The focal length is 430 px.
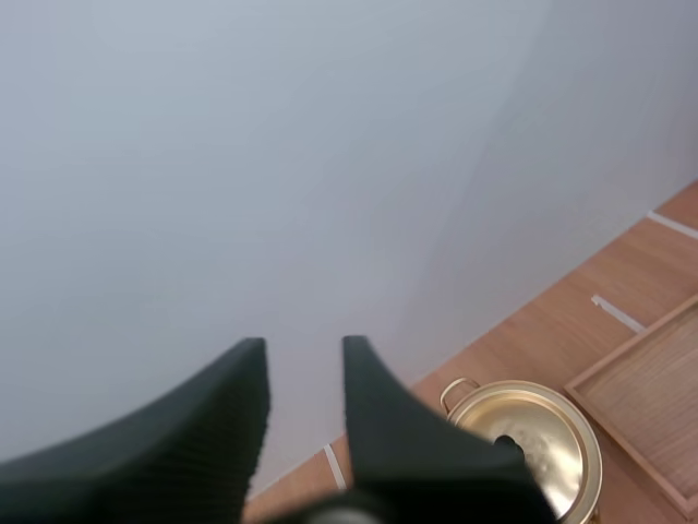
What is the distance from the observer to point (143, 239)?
1.279 feet

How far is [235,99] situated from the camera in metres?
0.359

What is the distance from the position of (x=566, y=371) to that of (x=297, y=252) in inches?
15.00

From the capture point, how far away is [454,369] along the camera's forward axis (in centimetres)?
63.0

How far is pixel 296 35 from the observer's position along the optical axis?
0.351 metres

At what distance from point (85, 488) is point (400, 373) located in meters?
0.595

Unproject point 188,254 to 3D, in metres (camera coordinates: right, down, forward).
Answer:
(-0.164, -0.006, 0.413)

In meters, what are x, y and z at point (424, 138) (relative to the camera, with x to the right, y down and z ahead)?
(0.071, -0.128, 0.443)

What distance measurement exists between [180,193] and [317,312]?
210 millimetres

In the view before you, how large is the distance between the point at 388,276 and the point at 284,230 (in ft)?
0.490

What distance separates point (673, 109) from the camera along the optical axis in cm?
55.6

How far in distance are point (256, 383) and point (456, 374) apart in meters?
0.555

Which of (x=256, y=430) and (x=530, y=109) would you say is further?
(x=530, y=109)

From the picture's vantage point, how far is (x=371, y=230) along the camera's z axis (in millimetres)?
477

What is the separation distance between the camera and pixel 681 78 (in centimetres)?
53.3

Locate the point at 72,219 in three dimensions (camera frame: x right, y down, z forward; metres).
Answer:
(-0.242, -0.035, 0.358)

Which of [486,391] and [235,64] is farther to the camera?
[486,391]

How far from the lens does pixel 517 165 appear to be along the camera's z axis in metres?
0.505

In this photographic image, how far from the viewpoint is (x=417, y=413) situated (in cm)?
7.7

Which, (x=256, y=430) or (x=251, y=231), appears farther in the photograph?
(x=251, y=231)

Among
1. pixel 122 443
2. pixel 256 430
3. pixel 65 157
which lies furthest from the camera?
pixel 65 157

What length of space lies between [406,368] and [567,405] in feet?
0.753

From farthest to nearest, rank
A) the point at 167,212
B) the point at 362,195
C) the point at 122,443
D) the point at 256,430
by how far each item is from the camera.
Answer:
the point at 362,195 > the point at 167,212 > the point at 256,430 > the point at 122,443
